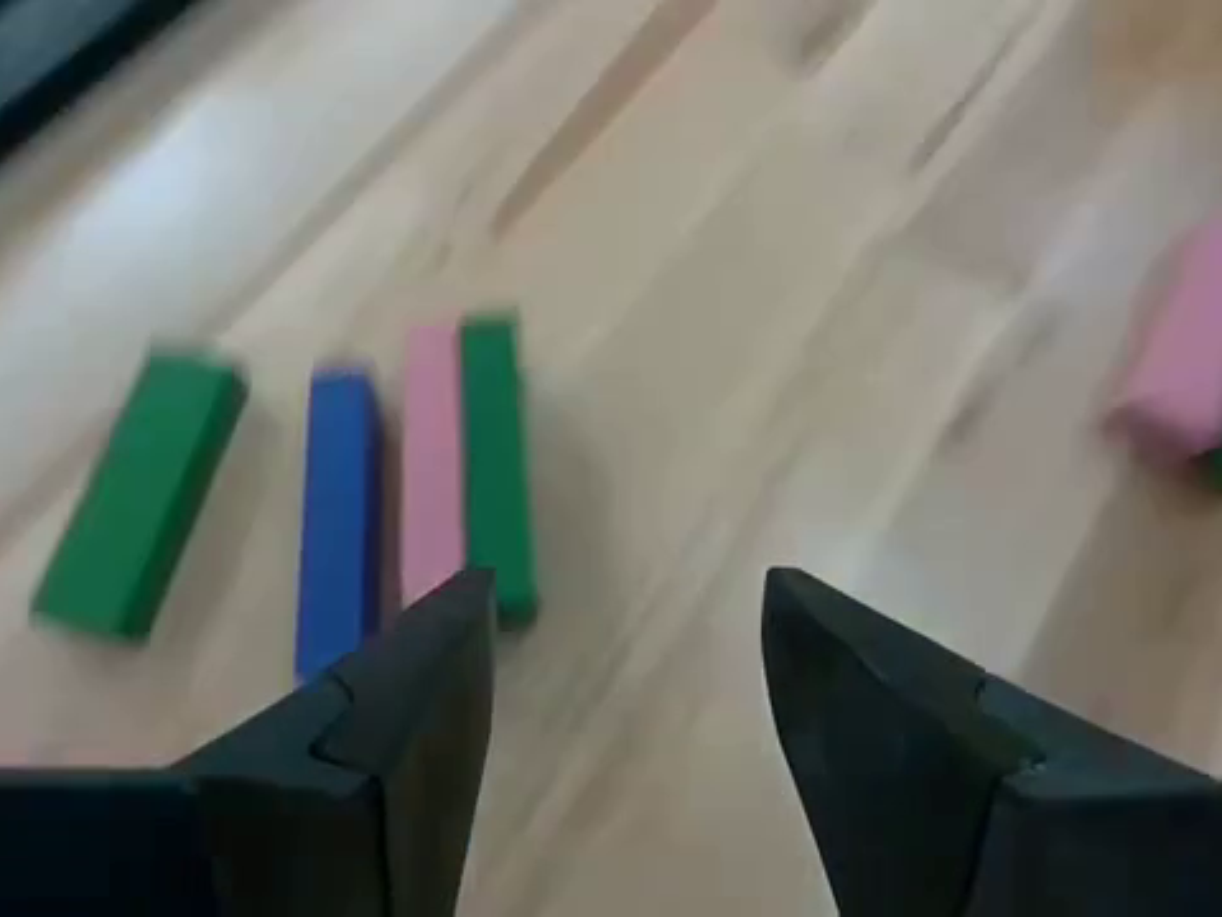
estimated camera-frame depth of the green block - 20 cm
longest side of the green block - 7 cm
